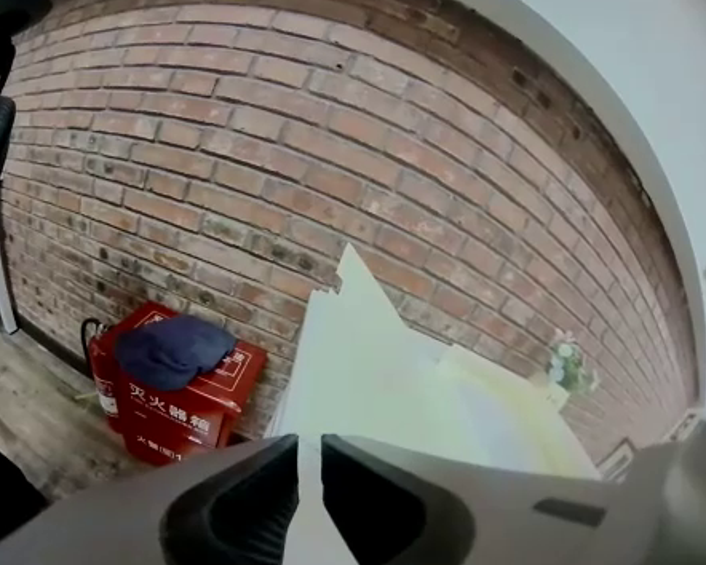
Give the depth of the red box near column 166, row 420 relative to the camera. Answer: about 0.389 metres
Find how much deeper the point at column 283, row 340 is than the point at column 277, row 185 in this image. Answer: about 0.106 metres
Can you tell how far the point at column 182, row 177 is from the camera? Answer: about 0.436 metres
Camera distance of the point at column 98, row 246? Answer: about 0.447 metres
